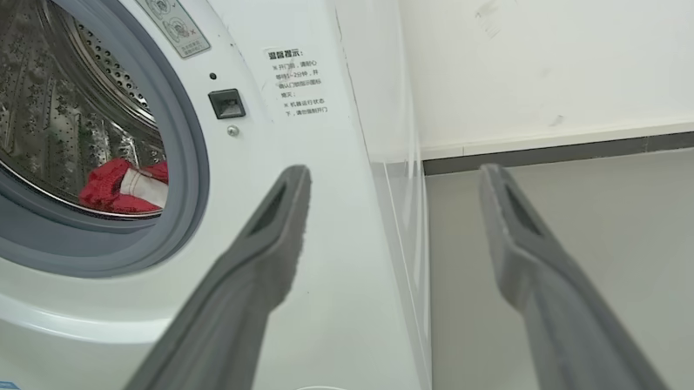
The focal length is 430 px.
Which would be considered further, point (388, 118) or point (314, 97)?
point (388, 118)

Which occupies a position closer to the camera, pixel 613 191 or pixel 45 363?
pixel 45 363

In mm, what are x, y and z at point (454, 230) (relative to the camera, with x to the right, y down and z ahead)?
(215, 70, 850)

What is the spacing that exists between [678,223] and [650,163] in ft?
0.619

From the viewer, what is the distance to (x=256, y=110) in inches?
12.56

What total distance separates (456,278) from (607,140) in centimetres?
46.4

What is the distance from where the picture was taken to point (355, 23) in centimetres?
30.8

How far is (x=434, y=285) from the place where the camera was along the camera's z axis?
756 millimetres

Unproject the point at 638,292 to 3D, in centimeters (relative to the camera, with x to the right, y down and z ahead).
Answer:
(45.5, 15.5, 63.6)

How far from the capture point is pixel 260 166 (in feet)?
1.149

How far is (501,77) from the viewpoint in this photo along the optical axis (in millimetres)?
843

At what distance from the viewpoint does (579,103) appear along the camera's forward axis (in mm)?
841

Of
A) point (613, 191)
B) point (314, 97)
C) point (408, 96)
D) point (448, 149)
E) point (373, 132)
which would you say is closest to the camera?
point (314, 97)

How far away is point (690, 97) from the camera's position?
0.786 m

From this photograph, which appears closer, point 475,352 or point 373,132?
point 373,132

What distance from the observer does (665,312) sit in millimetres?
598

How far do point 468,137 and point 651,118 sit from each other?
0.385 meters

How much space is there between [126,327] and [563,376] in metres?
0.532

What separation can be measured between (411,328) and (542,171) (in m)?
0.632

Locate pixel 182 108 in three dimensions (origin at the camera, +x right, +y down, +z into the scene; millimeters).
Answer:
(-125, -67, 332)

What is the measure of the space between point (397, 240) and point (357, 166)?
120mm

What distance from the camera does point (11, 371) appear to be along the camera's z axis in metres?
0.588

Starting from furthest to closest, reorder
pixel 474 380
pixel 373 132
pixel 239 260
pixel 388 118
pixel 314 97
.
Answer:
pixel 474 380 > pixel 388 118 > pixel 373 132 > pixel 314 97 > pixel 239 260
